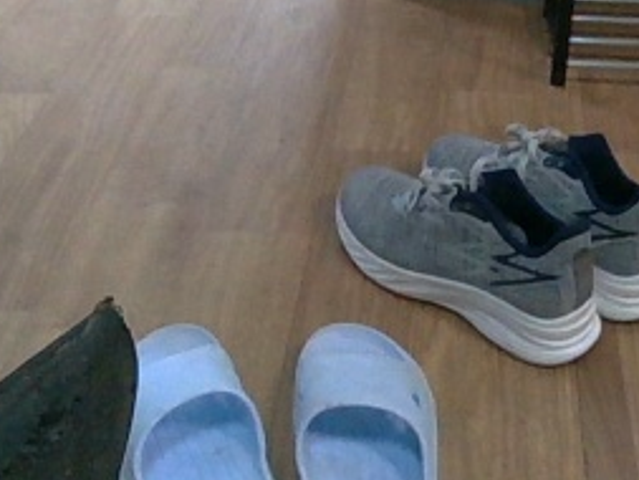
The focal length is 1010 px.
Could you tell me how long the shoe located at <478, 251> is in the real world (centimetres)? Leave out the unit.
24.2
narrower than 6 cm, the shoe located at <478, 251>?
no
